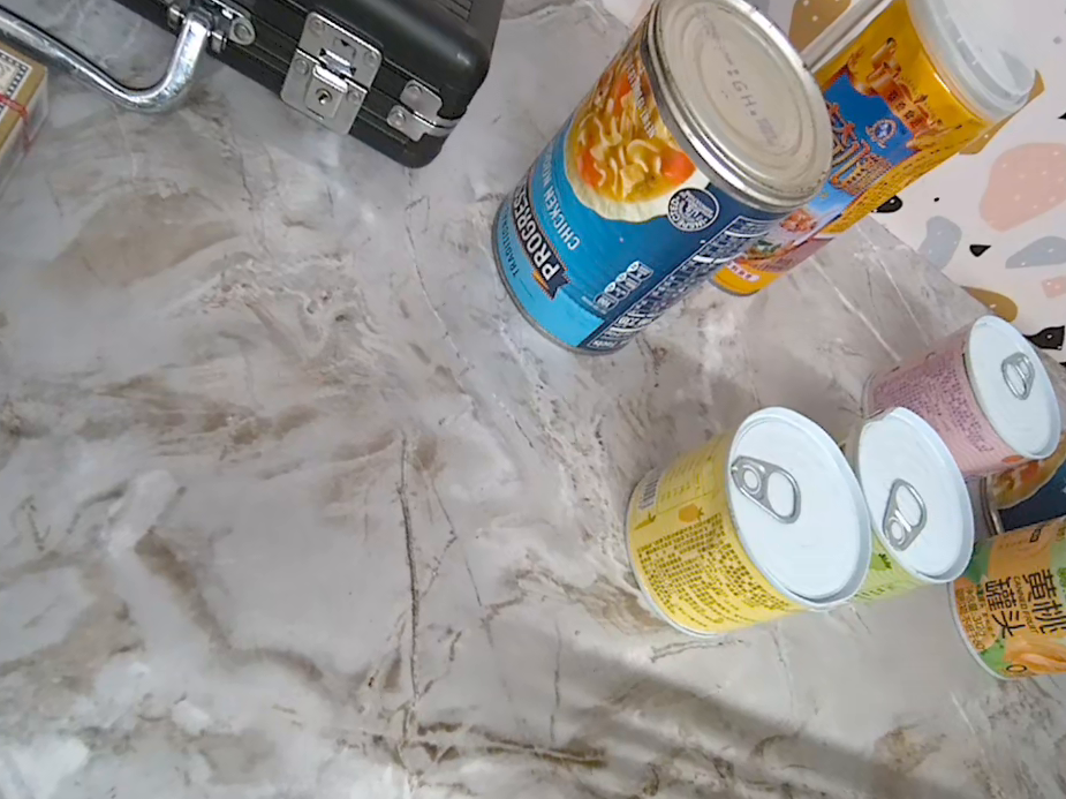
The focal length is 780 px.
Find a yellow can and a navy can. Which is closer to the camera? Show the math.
Yellow can: at (746, 525), depth ≈ 28.2 cm
Navy can: at (693, 150), depth ≈ 25.4 cm
Depths: 25.4 < 28.2
Answer: navy can
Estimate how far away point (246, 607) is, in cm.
24.9
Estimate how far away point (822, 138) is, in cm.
28.6
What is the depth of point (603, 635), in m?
0.312
